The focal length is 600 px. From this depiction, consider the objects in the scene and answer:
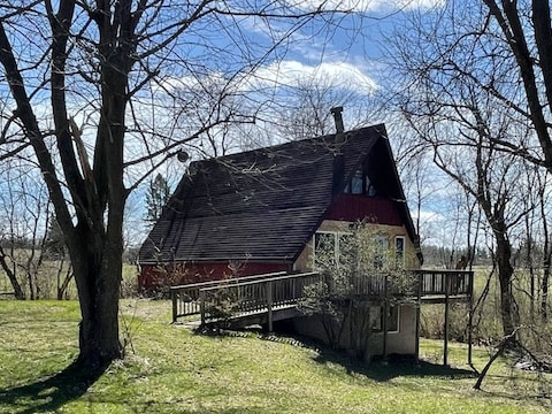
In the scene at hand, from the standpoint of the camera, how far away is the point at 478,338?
25.2 m

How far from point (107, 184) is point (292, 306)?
392 inches

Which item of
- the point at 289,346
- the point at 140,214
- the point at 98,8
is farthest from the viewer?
the point at 140,214

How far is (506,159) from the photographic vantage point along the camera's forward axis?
22.3 metres

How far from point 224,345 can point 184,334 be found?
4.49 ft

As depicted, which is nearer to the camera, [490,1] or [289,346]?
[490,1]

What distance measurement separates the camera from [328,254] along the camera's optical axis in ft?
65.4

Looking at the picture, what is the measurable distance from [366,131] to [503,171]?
561cm

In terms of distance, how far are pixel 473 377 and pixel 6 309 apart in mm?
13548

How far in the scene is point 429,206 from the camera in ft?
116

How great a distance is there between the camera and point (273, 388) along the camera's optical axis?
9.47 m

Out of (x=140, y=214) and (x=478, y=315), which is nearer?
(x=478, y=315)

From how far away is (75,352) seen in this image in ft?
33.5

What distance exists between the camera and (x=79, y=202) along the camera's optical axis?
29.2 feet

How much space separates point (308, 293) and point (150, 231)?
48.1 feet

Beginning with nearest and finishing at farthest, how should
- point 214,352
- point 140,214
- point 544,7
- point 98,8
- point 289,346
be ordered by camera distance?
point 544,7, point 98,8, point 214,352, point 289,346, point 140,214

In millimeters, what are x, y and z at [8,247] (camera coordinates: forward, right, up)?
(25860, -11330, -1734)

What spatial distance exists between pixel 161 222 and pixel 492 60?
82.3ft

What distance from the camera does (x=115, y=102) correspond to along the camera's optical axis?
28.1ft

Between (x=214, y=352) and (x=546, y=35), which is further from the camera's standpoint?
(x=214, y=352)

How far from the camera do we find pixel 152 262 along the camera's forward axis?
1100 inches

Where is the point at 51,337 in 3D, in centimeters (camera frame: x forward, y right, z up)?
(1187, -439, -255)

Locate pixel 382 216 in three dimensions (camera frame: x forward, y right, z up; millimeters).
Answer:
(24937, 4488, -413)
